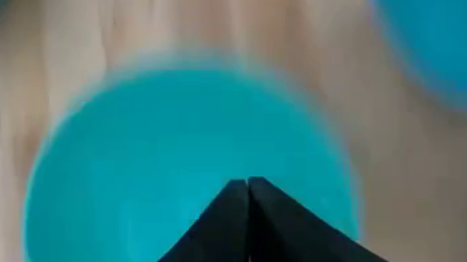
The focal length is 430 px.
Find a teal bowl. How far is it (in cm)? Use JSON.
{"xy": [189, 124], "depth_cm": 23.1}
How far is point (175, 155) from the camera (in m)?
0.246
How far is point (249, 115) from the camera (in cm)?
21.1
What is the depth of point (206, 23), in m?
0.271
